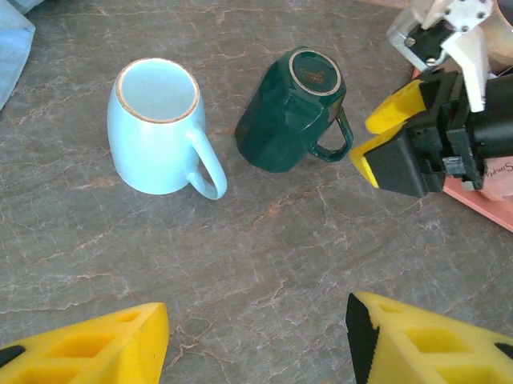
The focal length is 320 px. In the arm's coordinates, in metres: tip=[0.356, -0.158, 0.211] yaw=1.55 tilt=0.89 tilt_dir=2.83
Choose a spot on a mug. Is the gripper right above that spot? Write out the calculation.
Mug: at (159, 143)
Going straight down, the gripper lands at: (183, 317)
Offset right in the picture ≈ -0.035 m
Offset up in the picture ≈ 0.115 m
Picture right, in the arm's axes = (cos(yaw), sin(yaw)) = (cos(1.55), sin(1.55)) = (0.021, 1.000)
Picture up, in the arm's axes = (-sin(yaw), cos(yaw)) = (-1.000, 0.021)
Move = offset right · picture right + offset up · picture up = -0.035 · (0.021, 1.000) + 0.115 · (-1.000, 0.021) = (-0.116, -0.033) m
New position = tip + move = (0.356, -0.158) + (-0.116, -0.033) = (0.240, -0.191) m
Distance to move = √((-0.116)² + (-0.033)²) = 0.121 m
Lined up (within 0.02 m)? 0.121 ≥ 0.02, so no
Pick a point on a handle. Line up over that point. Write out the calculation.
Handle: at (195, 134)
Going straight down, the gripper lands at: (183, 317)
Offset right in the picture ≈ -0.011 m (measured in the arm's xy plane; from this camera angle, the point appears right of the landing spot)
Offset up in the picture ≈ 0.122 m
Picture right, in the arm's axes = (cos(yaw), sin(yaw)) = (cos(1.55), sin(1.55)) = (0.021, 1.000)
Picture up, in the arm's axes = (-sin(yaw), cos(yaw)) = (-1.000, 0.021)
Move = offset right · picture right + offset up · picture up = -0.011 · (0.021, 1.000) + 0.122 · (-1.000, 0.021) = (-0.122, -0.008) m
New position = tip + move = (0.356, -0.158) + (-0.122, -0.008) = (0.234, -0.166) m
Distance to move = √((-0.122)² + (-0.008)²) = 0.122 m
Lined up to begin with (within 0.02 m)? 0.122 ≥ 0.02, so no
